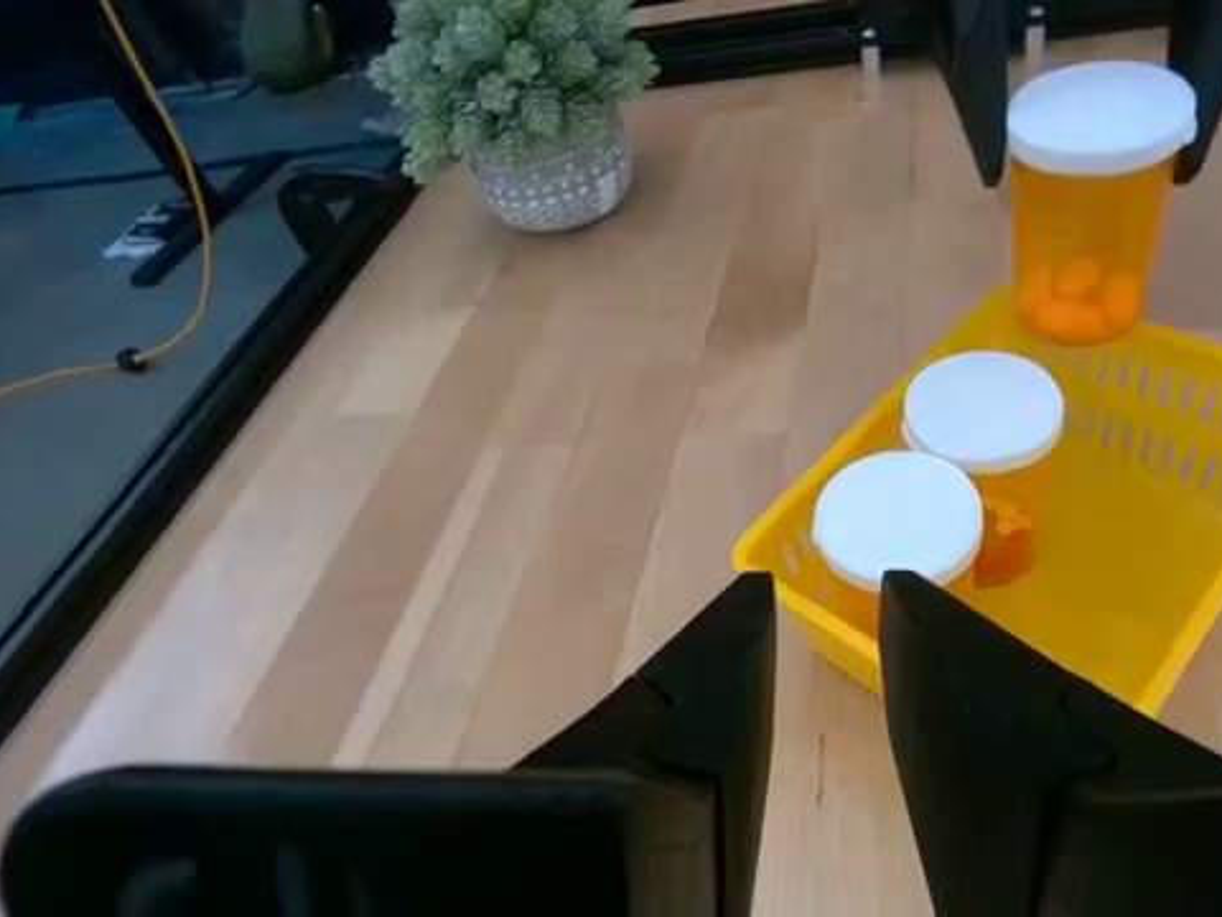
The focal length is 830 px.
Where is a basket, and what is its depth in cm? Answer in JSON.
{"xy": [1197, 421], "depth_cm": 26.5}
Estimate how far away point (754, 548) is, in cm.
22.8
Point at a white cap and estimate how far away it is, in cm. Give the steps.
Position in the image: (1101, 115)
Endpoints: (1009, 118), (1195, 118)
Span in pixels = 1195 - 1009 = 186 px
Actual span ~ 4.3 cm
Depth = focal length * actual span / span in pixels = 830 * 4.3 / 186 = 19.2 cm
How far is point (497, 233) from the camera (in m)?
0.50
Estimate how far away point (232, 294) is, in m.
2.20
